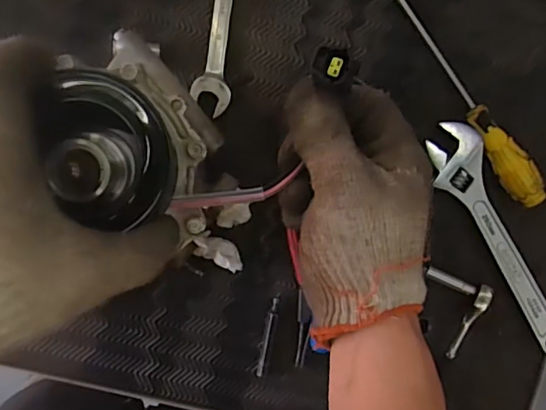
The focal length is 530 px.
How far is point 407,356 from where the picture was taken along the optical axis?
0.288 m

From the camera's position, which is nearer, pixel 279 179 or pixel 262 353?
pixel 279 179

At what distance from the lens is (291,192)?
324mm

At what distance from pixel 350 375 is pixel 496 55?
353mm

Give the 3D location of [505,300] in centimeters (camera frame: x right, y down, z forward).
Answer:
(22.5, 9.2, 50.7)

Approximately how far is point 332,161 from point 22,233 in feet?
0.507

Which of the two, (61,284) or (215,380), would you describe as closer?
(61,284)

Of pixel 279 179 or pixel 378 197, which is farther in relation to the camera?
pixel 279 179

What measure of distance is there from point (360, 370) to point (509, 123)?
327mm

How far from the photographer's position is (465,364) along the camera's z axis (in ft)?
1.685

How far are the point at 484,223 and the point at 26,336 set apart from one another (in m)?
0.406

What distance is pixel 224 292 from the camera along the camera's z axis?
484 mm

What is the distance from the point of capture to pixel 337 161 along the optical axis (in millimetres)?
285

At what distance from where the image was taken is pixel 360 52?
49.2cm

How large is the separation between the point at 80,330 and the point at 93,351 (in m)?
0.023

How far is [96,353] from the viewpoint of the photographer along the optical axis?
18.87 inches

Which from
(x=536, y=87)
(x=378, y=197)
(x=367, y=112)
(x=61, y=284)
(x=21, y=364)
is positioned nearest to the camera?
(x=61, y=284)

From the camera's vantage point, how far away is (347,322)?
0.931ft

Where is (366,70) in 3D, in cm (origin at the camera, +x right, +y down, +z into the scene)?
(8.6, -12.2, 49.5)

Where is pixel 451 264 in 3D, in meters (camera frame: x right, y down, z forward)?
(0.175, 0.059, 0.519)

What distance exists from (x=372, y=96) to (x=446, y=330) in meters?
0.281

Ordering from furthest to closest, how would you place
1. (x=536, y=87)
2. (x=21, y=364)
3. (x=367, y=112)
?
(x=536, y=87)
(x=21, y=364)
(x=367, y=112)

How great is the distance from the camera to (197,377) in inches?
19.19
